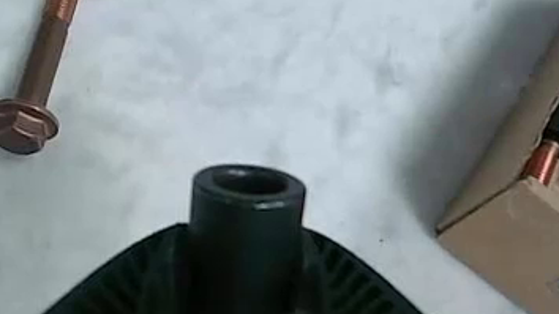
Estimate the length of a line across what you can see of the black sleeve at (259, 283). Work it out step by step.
True span ≈ 2.0 cm
Opposite edges: (188, 277), (298, 287)
Span in the image = √((298 - 188)² + (287 - 277)²) = 110 px
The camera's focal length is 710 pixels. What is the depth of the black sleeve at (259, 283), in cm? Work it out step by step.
Distance from the camera = focal length · true span / span in the image = 710 · 2.0 / 110 = 12.9 cm
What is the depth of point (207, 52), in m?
0.264
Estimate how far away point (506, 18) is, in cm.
30.1
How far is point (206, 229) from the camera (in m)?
0.123
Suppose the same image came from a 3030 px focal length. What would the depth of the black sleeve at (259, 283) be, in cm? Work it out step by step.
Distance from the camera = focal length · true span / span in the image = 3030 · 2.0 / 110 = 55.1 cm
